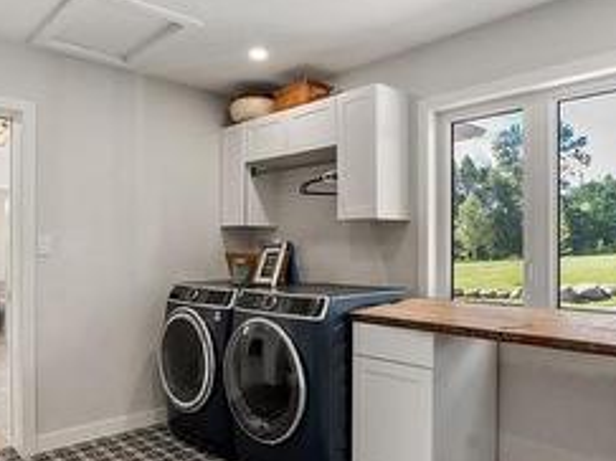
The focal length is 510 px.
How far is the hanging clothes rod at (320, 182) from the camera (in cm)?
334.1
